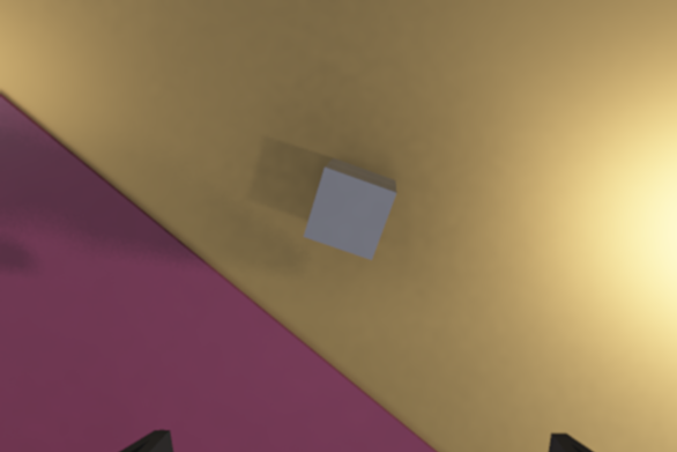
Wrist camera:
Need to know: does aligning with the point at (x=298, y=63) require a leftward move of the jaws? True or false?
true
How big is the sideways gap from the hand to the block, and which way?
0.4 cm to the left
Give me the range from the camera to the block.
approx. 14.5 cm
Is the point at (x=321, y=116) leftward or rightward of the gripper?
left
